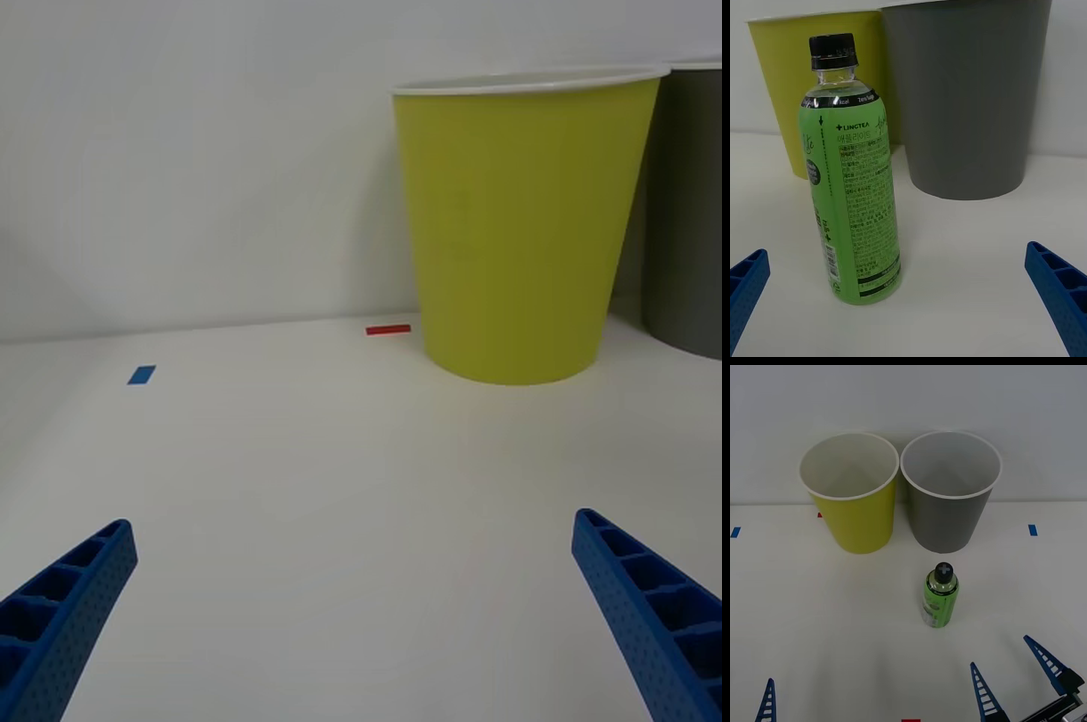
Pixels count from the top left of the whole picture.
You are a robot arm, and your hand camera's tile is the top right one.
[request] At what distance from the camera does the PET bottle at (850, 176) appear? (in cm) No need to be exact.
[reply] 24 cm
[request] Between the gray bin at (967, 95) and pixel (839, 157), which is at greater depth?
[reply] the gray bin at (967, 95)
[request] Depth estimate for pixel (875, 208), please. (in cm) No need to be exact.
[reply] 25 cm
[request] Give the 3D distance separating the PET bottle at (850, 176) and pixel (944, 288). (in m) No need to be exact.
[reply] 0.13 m
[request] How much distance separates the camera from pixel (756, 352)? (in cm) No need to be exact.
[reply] 25 cm
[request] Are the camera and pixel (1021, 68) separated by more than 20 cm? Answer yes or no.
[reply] yes
